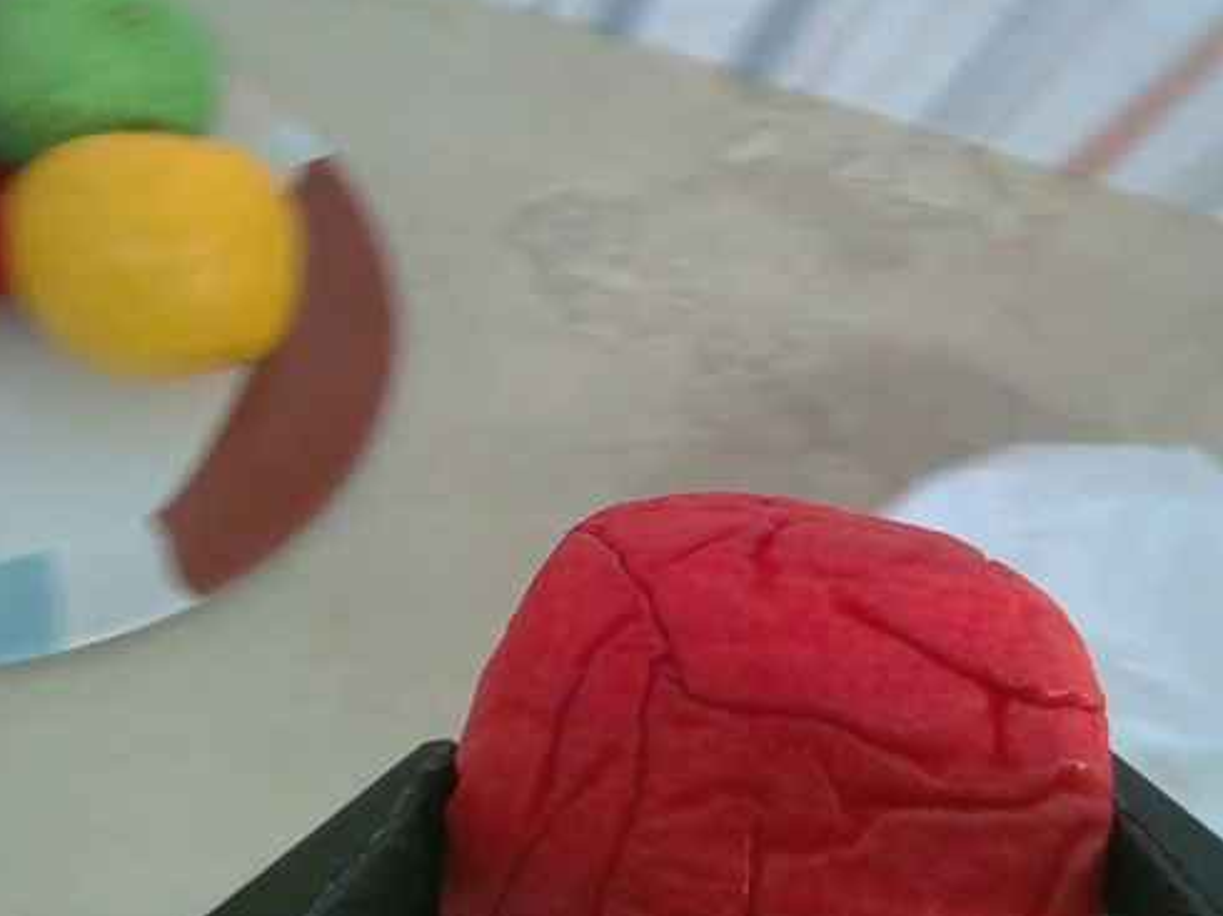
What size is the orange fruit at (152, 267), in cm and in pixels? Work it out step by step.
True size ≈ 7.1 cm
Edges: (152, 133), (152, 378)
Apparent size = 378 - 133 = 245 px
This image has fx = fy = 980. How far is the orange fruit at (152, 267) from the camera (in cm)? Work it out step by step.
Depth = focal length * true size / apparent size = 980 * 7.1 / 245 = 28.4 cm
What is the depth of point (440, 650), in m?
0.332
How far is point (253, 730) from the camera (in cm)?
29.4
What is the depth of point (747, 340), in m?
0.464
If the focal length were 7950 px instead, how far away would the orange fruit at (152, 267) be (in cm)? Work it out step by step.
Depth = focal length * true size / apparent size = 7950 * 7.1 / 245 = 230.4 cm
